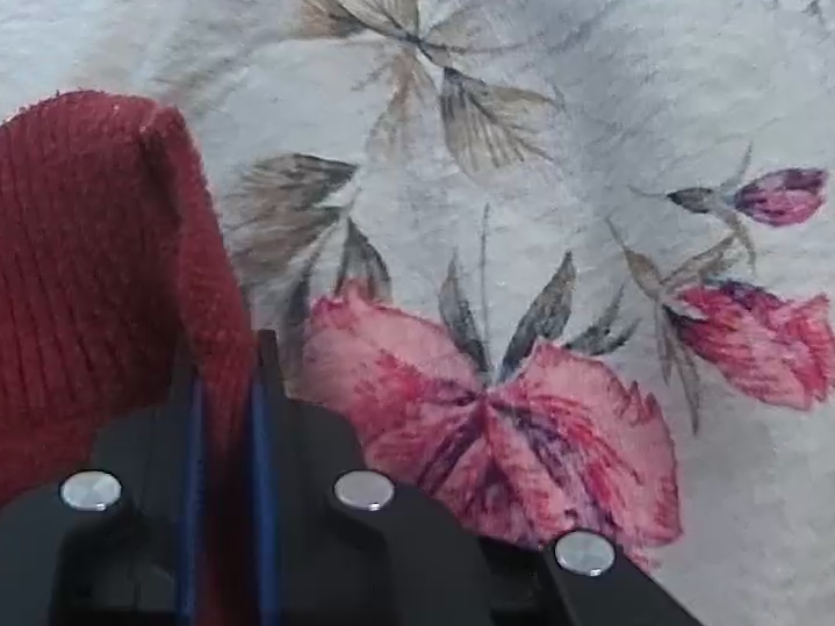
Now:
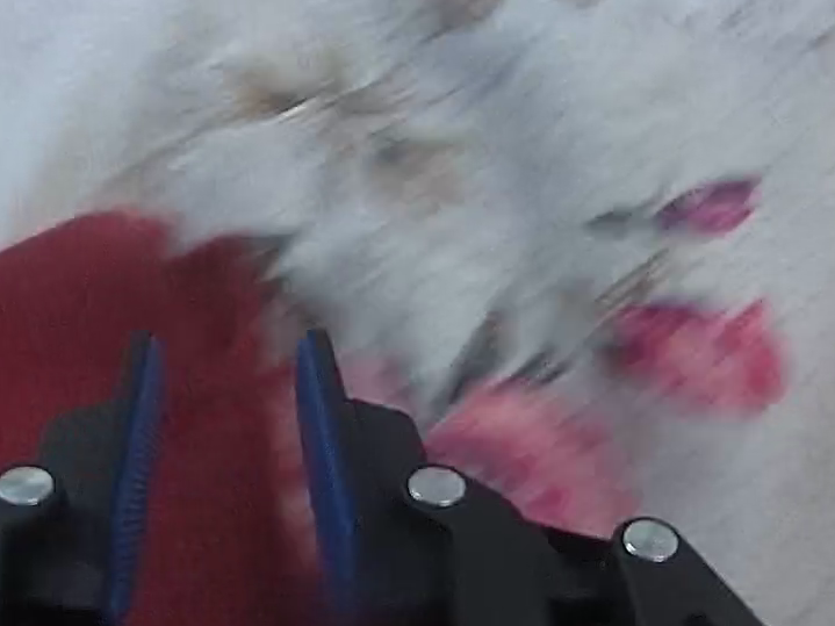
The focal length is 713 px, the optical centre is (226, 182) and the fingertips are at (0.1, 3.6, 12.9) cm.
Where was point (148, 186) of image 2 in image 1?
[200, 98]
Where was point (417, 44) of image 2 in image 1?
out of view
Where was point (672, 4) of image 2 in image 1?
out of view
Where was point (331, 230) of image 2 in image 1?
[400, 167]
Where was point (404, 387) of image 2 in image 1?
[471, 340]
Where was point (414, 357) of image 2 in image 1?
[482, 309]
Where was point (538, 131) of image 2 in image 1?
[619, 93]
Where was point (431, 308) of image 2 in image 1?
[500, 261]
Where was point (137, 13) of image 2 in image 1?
out of view
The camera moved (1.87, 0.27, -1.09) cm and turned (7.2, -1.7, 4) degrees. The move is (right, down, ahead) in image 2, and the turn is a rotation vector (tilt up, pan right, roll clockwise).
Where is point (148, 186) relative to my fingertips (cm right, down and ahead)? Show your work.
Same point in image 1: (200, 98)
Lens distortion: small
Without the rotation = (200, 98) rotated by (-7.2, 1.7, -4) degrees = (219, 189)
Shift in x = 219 - 148 = 71 px
Pixels from centre = 219 - 226 = -7 px
Depth = (focal length * move right - pixels from centre * move ahead) / shift = (713 * 1.87 - (-7) * (-1.09)) / 71 = (1333.31 - 7.63) / 71 = 1325.68 / 71 = 18.7 cm
Right of the camera = (x - centre x) * depth / focal length = (148 - 226) * 18.7 / 713 = -2.0 cm
Down from the camera = (y - centre y) * depth / focal length = (186 - 182) * 18.7 / 713 = 0.1 cm
From the fingertips = (right, down, depth) - fingertips = (-2.0, 0.1, 18.7) - (0.1, 3.6, 12.9) = (-2.1, -3.5, 5.8) cm
Between the fingers? no
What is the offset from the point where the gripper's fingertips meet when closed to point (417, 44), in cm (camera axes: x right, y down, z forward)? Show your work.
Same point in image 1: out of view, so can't triangulate
Depth ≈ 16.8 cm
Right of the camera ≈ 4.7 cm
Down from the camera ≈ -3.4 cm
From the fingertips = (right, down, depth) - fingertips = (4.7, -3.4, 16.8) - (0.1, 3.6, 12.9) = (4.6, -7.0, 3.9) cm
Between the fingers? no
